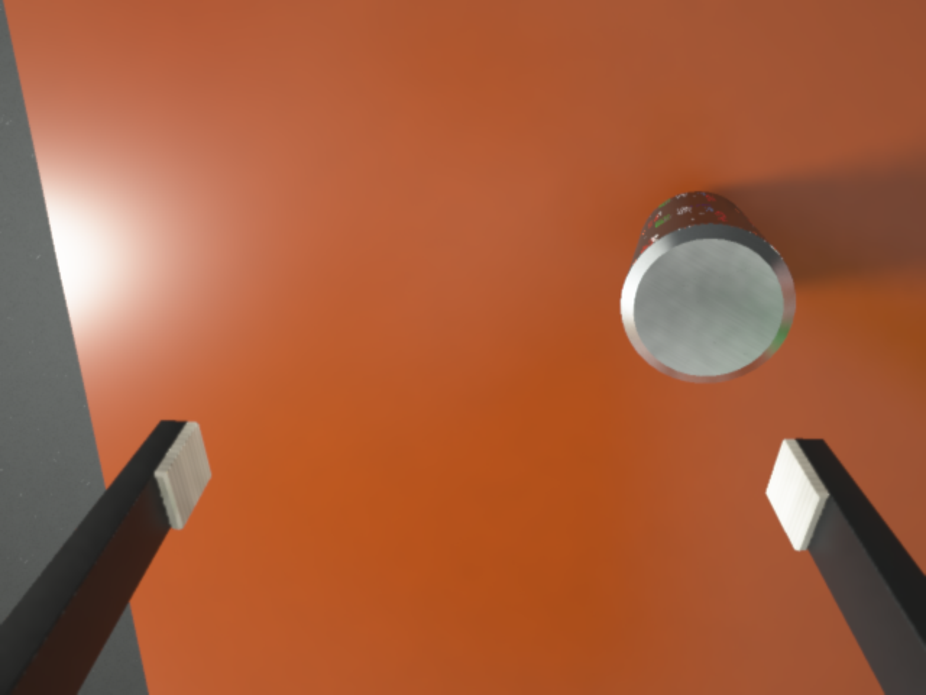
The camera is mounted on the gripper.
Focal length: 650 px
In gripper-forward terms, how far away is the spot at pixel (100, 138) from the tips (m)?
About 0.32 metres.
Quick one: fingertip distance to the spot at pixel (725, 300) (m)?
About 0.12 metres.
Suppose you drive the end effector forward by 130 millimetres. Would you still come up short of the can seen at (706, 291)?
No.
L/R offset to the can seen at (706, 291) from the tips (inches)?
Right by 3 inches.
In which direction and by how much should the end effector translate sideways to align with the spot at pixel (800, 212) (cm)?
Right by 15 centimetres.
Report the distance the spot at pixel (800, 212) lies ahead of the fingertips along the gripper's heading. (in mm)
About 215 millimetres.
